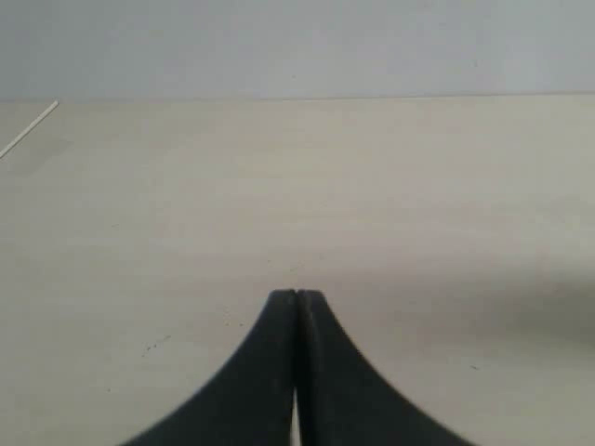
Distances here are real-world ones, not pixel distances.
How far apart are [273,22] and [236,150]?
0.182 metres

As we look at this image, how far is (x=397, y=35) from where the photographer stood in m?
0.595

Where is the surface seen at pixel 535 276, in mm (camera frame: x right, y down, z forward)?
(188, 59, 363)

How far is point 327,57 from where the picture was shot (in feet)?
2.011

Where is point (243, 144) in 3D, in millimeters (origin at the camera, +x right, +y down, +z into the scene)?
(-64, -69, 549)

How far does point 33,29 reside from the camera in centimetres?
59.6

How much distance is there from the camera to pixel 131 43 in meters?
0.606

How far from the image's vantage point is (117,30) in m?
0.596

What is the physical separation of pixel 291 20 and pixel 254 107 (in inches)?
4.80

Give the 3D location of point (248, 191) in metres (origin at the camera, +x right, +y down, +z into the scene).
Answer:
(-0.049, -0.010, 0.468)

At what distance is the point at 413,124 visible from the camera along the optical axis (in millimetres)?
580

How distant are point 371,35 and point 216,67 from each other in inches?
8.29

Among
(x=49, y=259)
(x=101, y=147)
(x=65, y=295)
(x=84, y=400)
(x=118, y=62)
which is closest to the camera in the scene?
(x=84, y=400)

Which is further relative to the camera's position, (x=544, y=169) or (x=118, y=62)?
(x=118, y=62)

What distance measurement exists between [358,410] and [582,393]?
0.285 metres

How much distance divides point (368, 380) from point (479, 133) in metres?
0.535

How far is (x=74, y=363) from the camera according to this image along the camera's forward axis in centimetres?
30.9

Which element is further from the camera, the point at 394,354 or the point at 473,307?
the point at 473,307

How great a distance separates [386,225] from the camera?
0.418 metres

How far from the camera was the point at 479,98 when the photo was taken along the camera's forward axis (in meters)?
0.637

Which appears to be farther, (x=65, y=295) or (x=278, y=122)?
(x=278, y=122)

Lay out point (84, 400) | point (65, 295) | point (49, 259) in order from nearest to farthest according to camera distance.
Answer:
point (84, 400), point (65, 295), point (49, 259)
